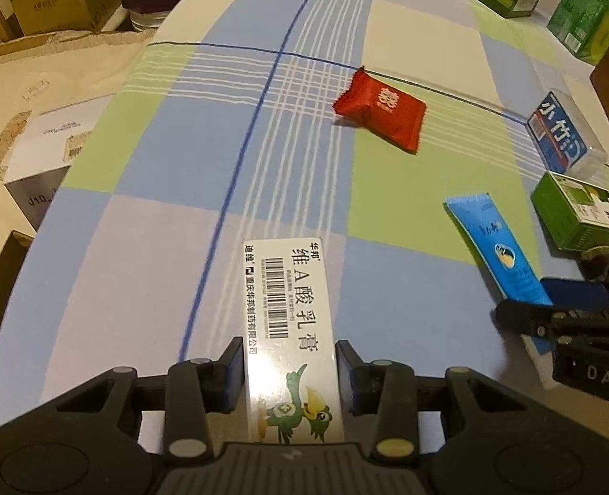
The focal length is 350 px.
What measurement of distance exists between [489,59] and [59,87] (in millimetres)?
841

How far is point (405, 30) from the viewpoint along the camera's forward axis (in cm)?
32.5

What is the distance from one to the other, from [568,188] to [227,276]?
0.814 feet

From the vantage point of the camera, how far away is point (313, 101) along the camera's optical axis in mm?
254

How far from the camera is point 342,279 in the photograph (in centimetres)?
19.2

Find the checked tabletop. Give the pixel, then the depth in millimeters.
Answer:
(149,207), 197 millimeters

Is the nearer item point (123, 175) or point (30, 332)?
point (30, 332)

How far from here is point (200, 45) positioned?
27.4 centimetres

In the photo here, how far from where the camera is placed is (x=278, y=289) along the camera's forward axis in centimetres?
15.0

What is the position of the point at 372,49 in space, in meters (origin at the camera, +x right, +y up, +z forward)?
(0.066, 0.189, 0.297)

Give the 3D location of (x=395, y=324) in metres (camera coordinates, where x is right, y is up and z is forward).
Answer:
(0.049, -0.041, 0.184)

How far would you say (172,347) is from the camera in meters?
0.164

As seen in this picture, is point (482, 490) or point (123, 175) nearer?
point (482, 490)

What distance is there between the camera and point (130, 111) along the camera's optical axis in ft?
0.759

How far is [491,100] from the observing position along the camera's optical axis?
292mm

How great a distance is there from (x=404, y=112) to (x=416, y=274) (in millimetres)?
118

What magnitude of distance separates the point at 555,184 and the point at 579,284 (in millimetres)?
82

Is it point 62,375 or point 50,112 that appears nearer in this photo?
point 62,375

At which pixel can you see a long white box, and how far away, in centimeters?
(290, 321), 14.3 centimeters
